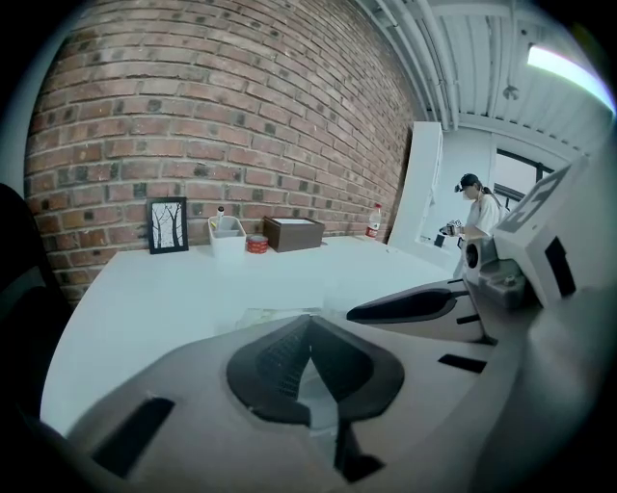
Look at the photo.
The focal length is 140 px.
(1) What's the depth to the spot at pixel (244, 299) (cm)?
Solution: Approx. 24.2cm.
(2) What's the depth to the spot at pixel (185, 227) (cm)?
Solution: Approx. 33.4cm.
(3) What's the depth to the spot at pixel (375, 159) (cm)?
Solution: Approx. 83.4cm.
